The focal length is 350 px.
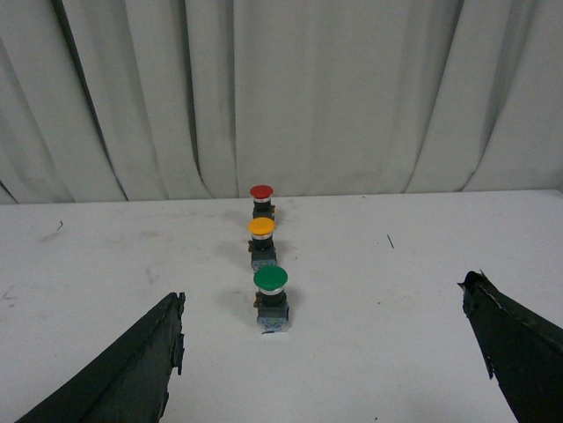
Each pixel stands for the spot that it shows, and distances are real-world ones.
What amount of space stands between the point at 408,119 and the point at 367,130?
72 millimetres

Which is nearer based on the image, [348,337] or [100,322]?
[348,337]

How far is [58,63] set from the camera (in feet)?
1.771

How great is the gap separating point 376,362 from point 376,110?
0.404m

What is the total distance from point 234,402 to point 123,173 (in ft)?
1.581

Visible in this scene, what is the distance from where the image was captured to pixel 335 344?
40.1cm

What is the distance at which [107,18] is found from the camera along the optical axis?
508 mm

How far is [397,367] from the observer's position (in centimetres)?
37.3

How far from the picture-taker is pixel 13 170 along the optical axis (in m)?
0.646

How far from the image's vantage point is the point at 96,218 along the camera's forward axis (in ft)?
2.137

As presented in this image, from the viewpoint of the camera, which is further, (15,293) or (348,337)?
(15,293)

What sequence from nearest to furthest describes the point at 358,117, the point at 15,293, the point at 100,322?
the point at 100,322, the point at 15,293, the point at 358,117

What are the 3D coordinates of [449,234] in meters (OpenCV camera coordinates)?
(0.280, 0.032, 0.582)

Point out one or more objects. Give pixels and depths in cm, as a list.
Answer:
- red button [261,199]: 56.0 cm
- yellow button [262,242]: 47.8 cm
- green button [271,299]: 38.6 cm

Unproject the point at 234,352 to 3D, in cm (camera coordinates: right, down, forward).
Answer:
(-5.4, 15.4, 39.5)

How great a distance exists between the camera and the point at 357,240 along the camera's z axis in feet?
1.886

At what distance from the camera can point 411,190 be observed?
69.7 centimetres

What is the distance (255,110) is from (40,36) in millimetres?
336
